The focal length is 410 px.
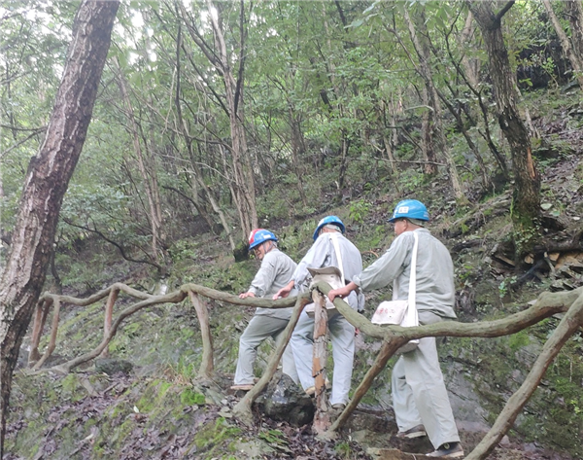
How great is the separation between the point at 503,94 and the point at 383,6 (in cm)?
213

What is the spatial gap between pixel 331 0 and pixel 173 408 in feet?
39.9

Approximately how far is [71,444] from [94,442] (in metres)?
0.47

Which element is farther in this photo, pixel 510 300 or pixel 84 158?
pixel 84 158

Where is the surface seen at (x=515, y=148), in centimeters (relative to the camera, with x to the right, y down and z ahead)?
(304, -111, 552)

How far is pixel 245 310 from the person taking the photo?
9109mm

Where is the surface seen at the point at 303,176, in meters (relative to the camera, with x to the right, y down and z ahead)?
(0.48, -2.11, 16.06)

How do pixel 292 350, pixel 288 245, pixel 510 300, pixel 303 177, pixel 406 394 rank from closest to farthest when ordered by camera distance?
pixel 406 394 < pixel 292 350 < pixel 510 300 < pixel 288 245 < pixel 303 177

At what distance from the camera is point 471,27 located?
987 cm

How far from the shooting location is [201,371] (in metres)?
4.91

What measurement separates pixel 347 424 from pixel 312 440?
2.07 ft

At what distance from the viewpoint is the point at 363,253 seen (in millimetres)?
9430

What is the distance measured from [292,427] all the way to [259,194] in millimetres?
13858

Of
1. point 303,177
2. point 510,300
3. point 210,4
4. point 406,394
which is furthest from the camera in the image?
point 303,177

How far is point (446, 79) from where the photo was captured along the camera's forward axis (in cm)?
905

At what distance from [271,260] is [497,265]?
150 inches

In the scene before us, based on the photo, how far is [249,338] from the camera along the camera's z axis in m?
4.87

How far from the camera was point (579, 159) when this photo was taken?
827 cm

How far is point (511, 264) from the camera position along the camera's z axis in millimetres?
6332

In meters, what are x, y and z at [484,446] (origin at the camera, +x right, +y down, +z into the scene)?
(1.09, 1.22, 2.29)

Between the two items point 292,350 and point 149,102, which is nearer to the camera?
point 292,350

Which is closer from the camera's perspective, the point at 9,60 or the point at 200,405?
the point at 200,405

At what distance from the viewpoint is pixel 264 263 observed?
4.97m
